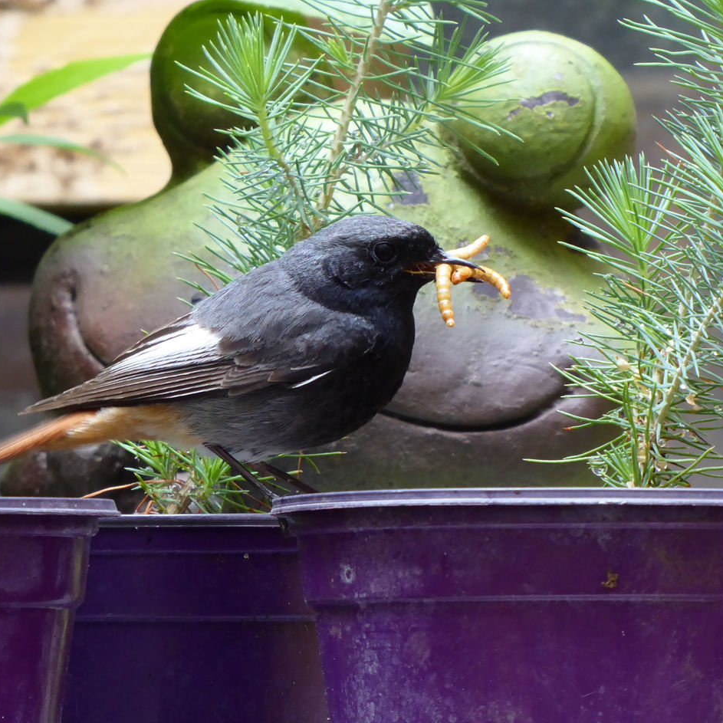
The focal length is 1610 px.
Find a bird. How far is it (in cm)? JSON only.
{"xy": [257, 356], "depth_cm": 39.5}
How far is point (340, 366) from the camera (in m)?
0.382
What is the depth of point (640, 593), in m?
0.301
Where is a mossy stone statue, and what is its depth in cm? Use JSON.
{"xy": [449, 371], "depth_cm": 44.0}
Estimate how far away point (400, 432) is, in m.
0.440
